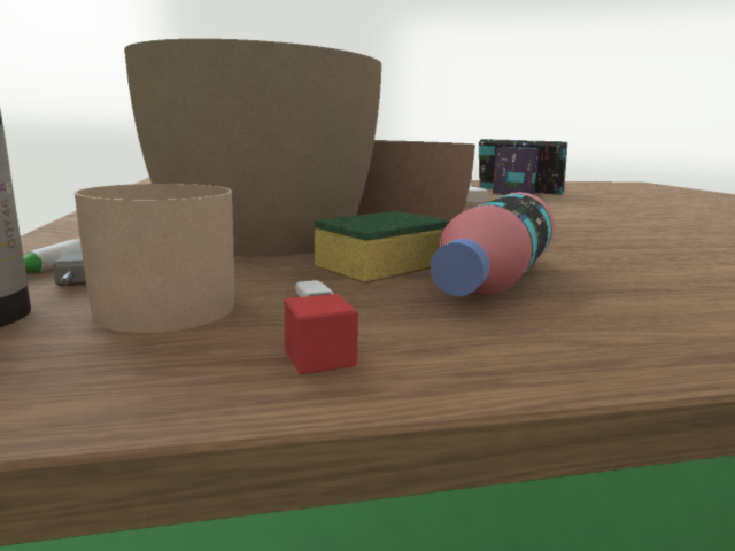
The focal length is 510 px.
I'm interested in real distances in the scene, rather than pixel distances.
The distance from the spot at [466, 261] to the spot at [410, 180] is 26.5 cm.
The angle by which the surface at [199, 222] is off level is 90°.
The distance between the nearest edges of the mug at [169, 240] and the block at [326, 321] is 5.5 cm.
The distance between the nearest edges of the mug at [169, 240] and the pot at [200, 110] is 5.3 cm.
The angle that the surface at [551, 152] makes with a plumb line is 22°.
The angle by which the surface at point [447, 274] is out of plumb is 0°.
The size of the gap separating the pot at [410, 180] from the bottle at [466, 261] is 11.3 cm.
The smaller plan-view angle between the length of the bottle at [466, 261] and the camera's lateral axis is 63°.
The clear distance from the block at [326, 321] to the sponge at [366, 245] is 10.4 cm.
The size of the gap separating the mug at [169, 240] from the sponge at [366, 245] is 8.3 cm.
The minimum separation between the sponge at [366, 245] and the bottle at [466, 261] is 1.4 cm.
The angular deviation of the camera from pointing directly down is 75°.
